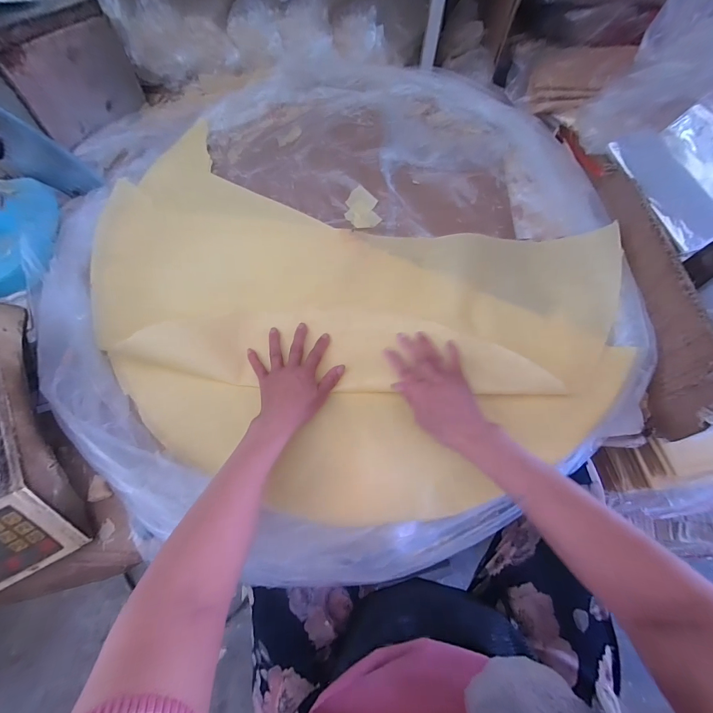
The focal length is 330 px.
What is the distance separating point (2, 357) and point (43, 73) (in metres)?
0.484

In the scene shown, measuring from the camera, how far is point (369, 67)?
26.82 inches

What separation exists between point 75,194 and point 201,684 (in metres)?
0.767

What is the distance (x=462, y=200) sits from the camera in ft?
1.932

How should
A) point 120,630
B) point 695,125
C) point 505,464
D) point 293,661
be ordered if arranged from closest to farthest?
point 120,630 → point 505,464 → point 293,661 → point 695,125

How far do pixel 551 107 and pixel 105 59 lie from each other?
32.74 inches

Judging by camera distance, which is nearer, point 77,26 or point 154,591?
point 154,591

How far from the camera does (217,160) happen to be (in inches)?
25.19

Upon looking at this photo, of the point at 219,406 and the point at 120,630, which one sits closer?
the point at 120,630

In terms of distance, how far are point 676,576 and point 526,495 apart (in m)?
0.112

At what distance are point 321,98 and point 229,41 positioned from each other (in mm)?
213

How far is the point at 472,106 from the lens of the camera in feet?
2.189

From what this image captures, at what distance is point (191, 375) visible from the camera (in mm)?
469

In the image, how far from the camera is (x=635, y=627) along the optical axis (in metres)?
0.258

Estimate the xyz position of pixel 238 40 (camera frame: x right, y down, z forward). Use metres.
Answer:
(-0.245, -0.658, 0.680)

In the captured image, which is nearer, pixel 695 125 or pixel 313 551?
pixel 313 551

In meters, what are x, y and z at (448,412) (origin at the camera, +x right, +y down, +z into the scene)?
(0.108, 0.065, 0.384)

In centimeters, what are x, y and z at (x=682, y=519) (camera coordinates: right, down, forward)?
(73.6, 36.9, 73.7)

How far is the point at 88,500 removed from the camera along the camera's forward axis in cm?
40.2

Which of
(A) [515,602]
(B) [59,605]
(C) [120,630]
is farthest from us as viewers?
(B) [59,605]

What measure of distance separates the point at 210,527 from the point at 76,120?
74.5 cm

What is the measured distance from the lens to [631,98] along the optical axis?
20.43 inches

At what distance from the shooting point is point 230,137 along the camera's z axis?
66.4cm
